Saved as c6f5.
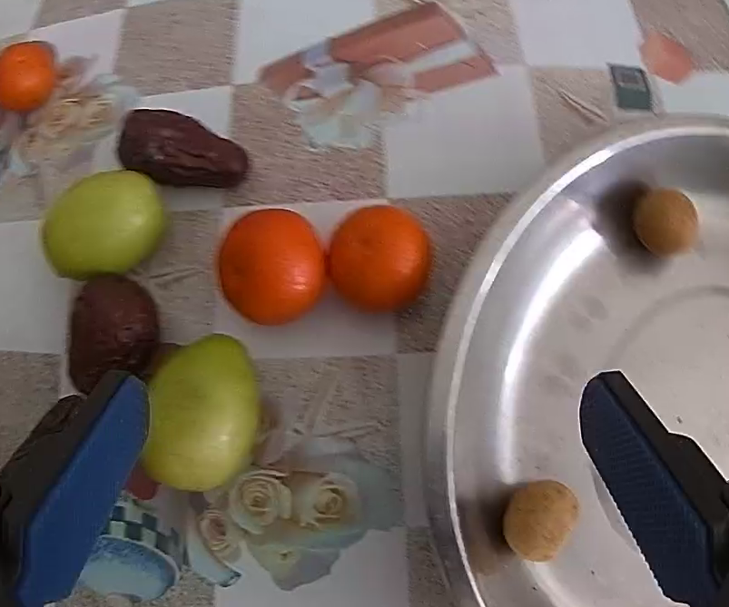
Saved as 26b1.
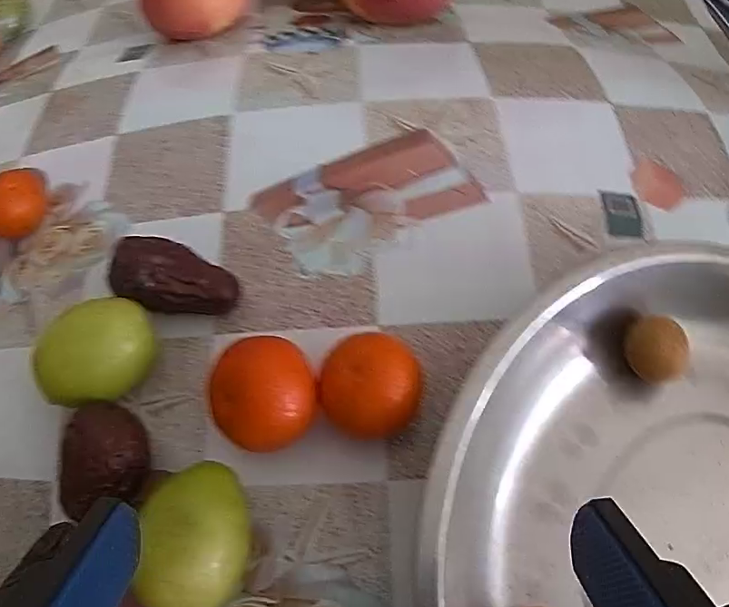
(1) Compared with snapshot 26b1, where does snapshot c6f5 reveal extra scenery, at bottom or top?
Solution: bottom
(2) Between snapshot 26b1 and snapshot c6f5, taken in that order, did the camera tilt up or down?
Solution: down
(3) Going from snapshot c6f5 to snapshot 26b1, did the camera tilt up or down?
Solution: up
